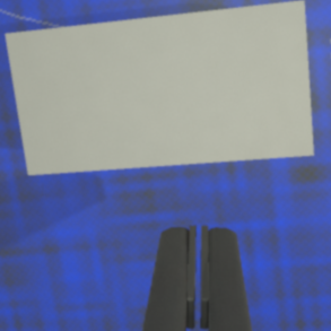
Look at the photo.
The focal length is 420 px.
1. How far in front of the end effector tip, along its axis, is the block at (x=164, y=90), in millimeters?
Along the gripper's pointing direction, the block at (x=164, y=90) lies ahead of the fingertips by 22 mm.
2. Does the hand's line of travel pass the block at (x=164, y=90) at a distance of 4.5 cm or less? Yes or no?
Yes.
